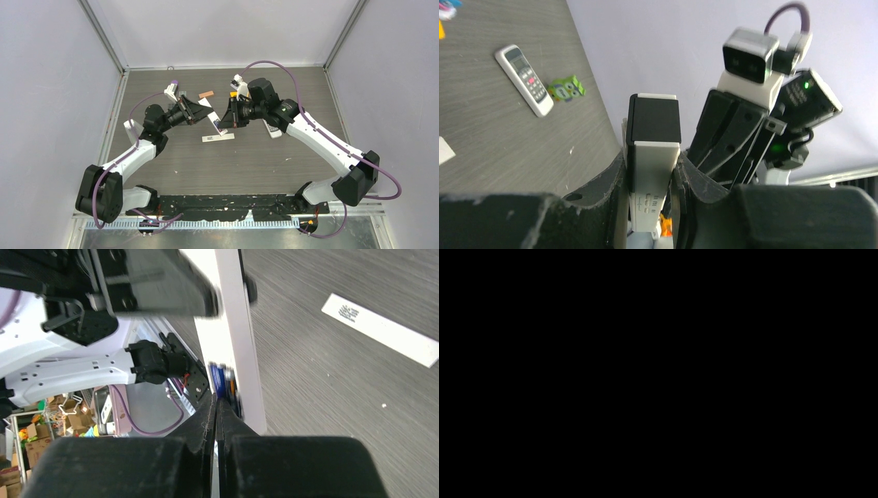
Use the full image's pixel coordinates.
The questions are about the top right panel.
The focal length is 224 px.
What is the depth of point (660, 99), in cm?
10.6
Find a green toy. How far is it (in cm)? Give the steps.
Location: (567, 88)
Endpoints: (562, 78), (569, 100)
Span in pixels = √((569 - 562)² + (100 - 78)²) = 23 px
True span ≈ 5.1 cm
Depth = focal length · true span / span in pixels = 224 · 5.1 / 23 = 49.7 cm
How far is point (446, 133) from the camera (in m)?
0.275
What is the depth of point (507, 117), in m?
0.368
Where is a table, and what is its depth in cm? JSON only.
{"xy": [490, 145], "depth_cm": 32.9}
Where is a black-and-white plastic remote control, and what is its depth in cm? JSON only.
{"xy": [526, 83], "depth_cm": 40.8}
